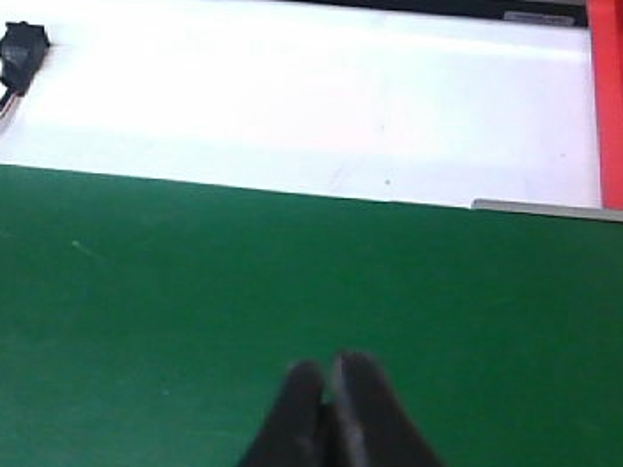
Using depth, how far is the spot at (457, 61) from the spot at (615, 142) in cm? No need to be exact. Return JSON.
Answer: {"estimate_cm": 11}
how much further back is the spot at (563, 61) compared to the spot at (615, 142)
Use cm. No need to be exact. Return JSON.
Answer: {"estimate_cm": 7}
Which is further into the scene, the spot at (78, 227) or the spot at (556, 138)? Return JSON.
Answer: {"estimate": "spot at (556, 138)"}
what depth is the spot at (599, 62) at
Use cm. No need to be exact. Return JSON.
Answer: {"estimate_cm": 42}
